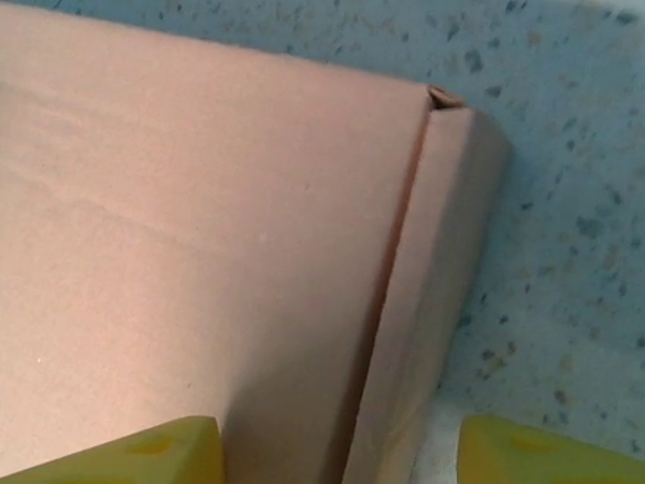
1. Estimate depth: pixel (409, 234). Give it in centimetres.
8.3
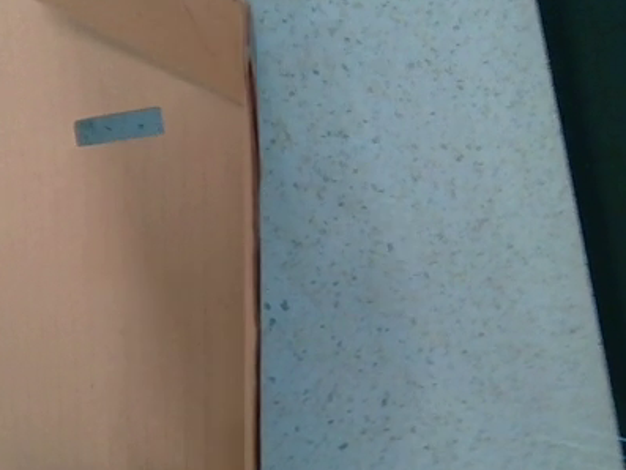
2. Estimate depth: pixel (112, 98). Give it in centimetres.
13.3
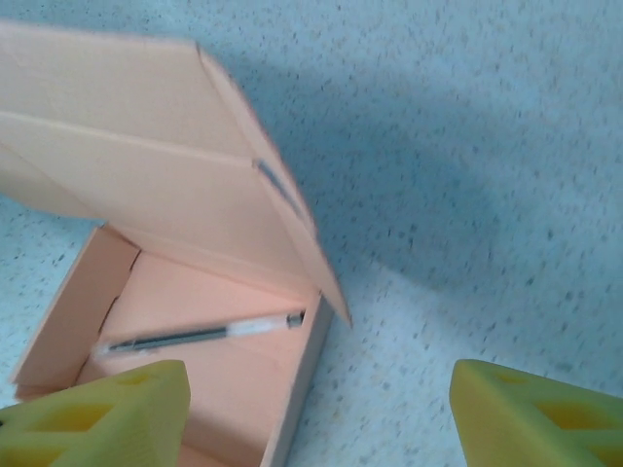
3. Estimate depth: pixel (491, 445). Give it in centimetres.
7.4
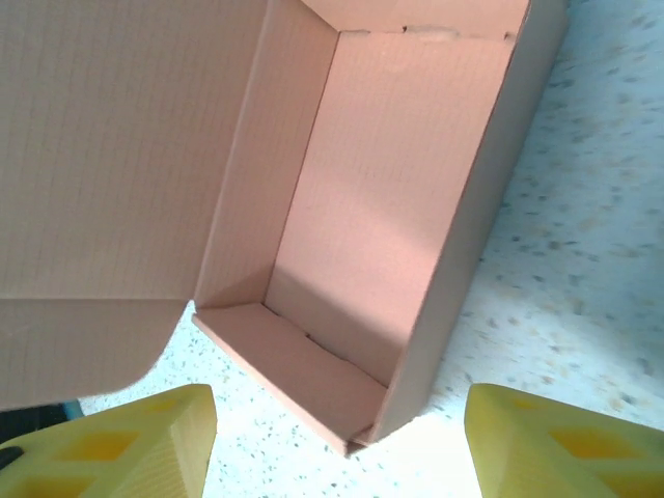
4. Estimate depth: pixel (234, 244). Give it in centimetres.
18.9
